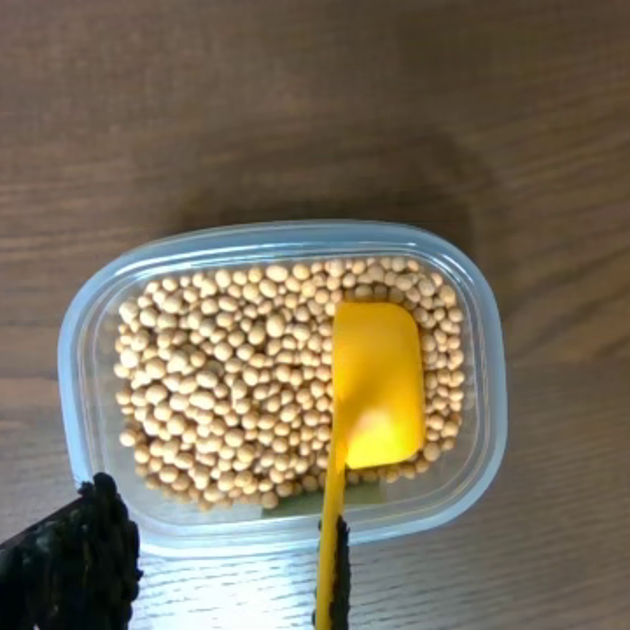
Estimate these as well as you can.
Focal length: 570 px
Sideways move to line up with the scoop, please. [centimetres] Return JSON. Count right as positive.
Answer:
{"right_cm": -0.8}
what's the forward distance to the scoop from the fingertips along the gripper's axis
[centimetres] Return JSON.
Answer:
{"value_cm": 11.3}
